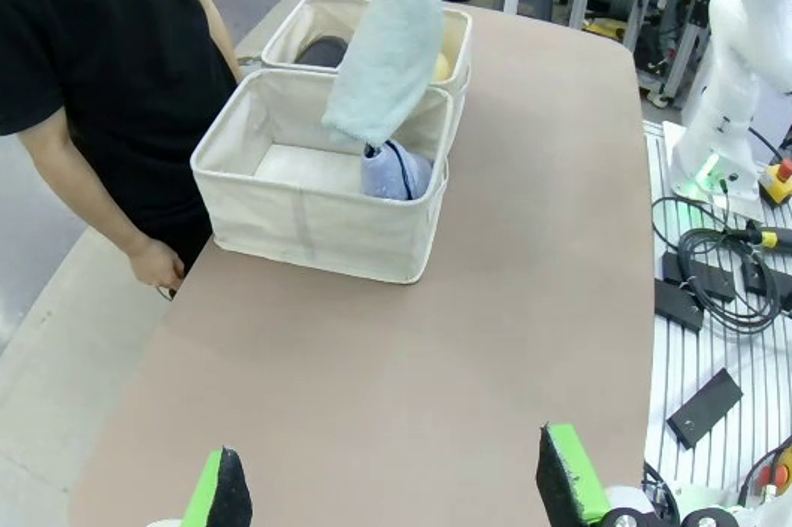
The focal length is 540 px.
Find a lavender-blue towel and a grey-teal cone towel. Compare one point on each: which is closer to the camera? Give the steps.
Lavender-blue towel: at (392, 172), depth ≈ 54.9 cm
Grey-teal cone towel: at (389, 42), depth ≈ 47.1 cm
Depths: 47.1 < 54.9
Closer: grey-teal cone towel
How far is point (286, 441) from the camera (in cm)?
56.4
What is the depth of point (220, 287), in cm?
67.4
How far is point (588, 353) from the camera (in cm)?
59.8
